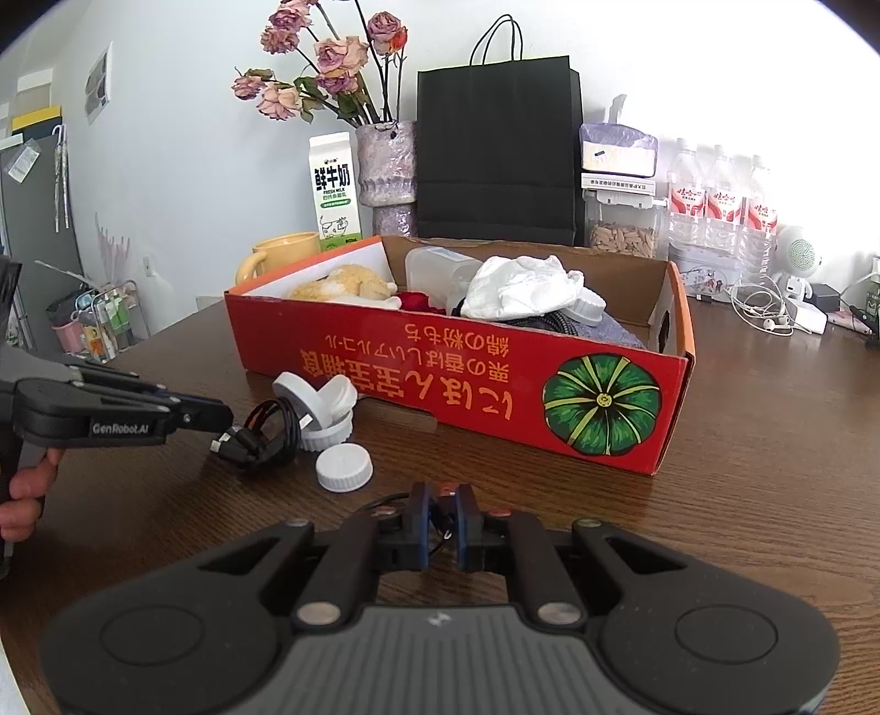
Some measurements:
Would choosing the white tissue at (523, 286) be an error if the request was for whichever of the white tissue and the white cap at (344, 467) is further right in the image?
no
In a depth image where larger numbers mean farther from the camera, which would have the larger value, the white-capped bottle at (686, 194) or the white cap at (344, 467)?
the white-capped bottle
The gripper is over the white cap at (344, 467) and must go to the white tissue. Which way across the image should it move, left or right?
right
If the photo were rotated 90 degrees clockwise, which would be further right: the white cap at (344, 467) or the white tissue?
the white tissue
